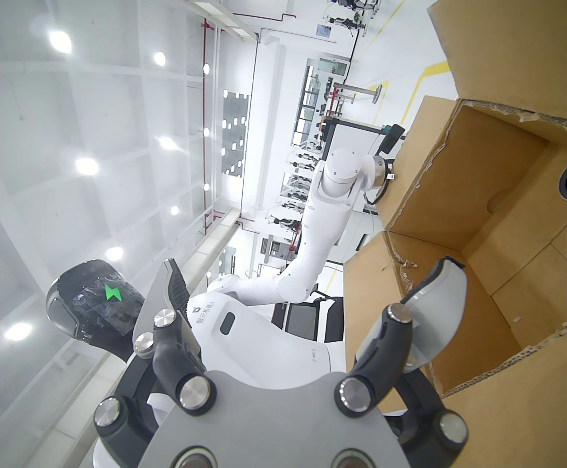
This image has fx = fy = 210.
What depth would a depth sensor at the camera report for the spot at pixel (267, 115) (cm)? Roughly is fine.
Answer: 513
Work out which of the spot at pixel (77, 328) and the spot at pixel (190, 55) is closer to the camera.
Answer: spot at pixel (77, 328)
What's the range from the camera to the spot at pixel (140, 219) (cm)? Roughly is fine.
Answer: 399
